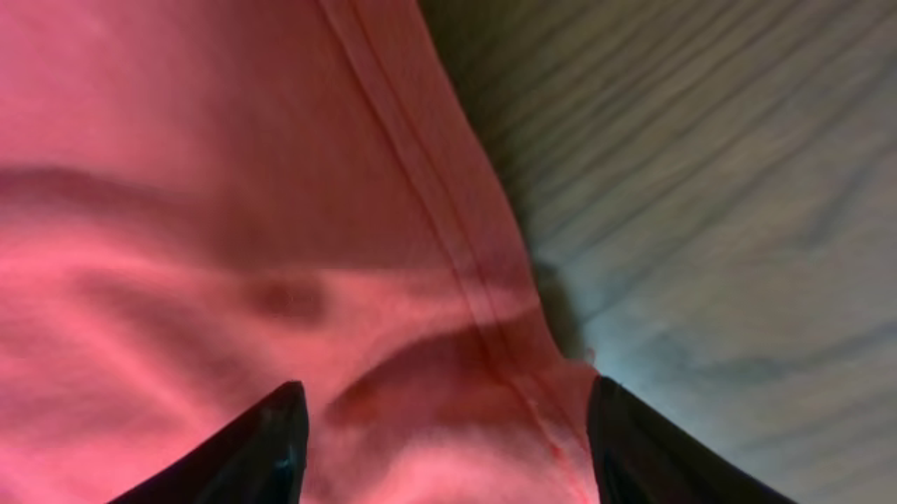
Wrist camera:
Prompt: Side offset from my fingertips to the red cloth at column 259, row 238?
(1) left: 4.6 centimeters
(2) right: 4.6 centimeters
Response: (1) left: 4.6 centimeters

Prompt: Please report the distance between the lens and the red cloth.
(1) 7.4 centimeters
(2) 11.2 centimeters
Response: (2) 11.2 centimeters

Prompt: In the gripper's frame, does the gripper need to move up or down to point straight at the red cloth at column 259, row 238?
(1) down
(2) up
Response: (2) up

